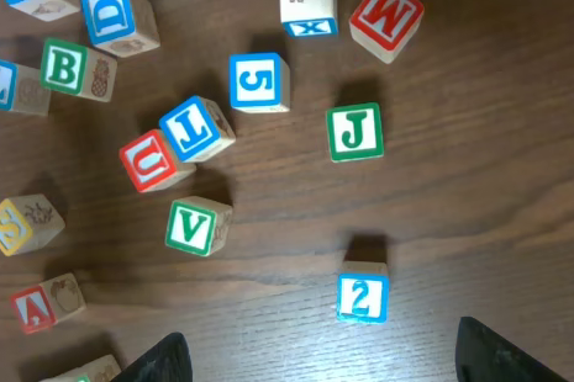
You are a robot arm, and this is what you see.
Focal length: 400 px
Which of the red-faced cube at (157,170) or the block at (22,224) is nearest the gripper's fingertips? red-faced cube
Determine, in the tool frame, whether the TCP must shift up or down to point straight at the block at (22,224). down
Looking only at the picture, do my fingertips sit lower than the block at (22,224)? yes
